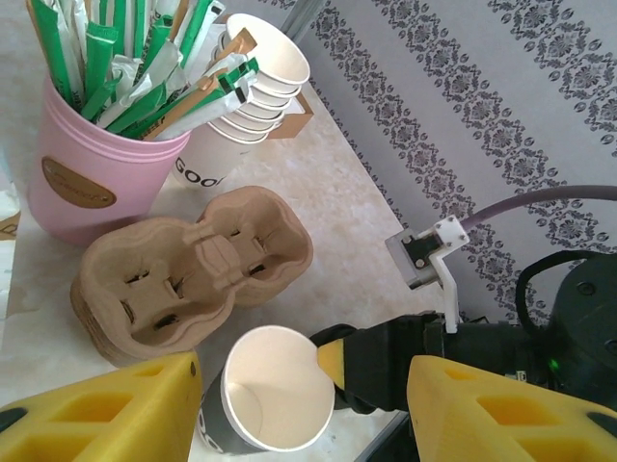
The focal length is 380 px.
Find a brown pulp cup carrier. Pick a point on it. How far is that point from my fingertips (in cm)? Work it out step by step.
Where the fingertips would meet: pixel (305, 372), depth ≈ 9.4 cm
Brown pulp cup carrier: pixel (183, 269), depth ≈ 32.7 cm
Ahead = object depth − fingertip depth = 32.7 − 9.4 = 23.3 cm
Right of the fingertips ≈ -10.3 cm
Down from the fingertips ≈ -0.3 cm
Total distance = √(ahead² + right² + down²) = √(23.3² + (-10.3)² + (-0.3)²) = 25.5 cm
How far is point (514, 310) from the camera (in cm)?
66.6
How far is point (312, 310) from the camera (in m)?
0.476
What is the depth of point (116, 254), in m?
0.287
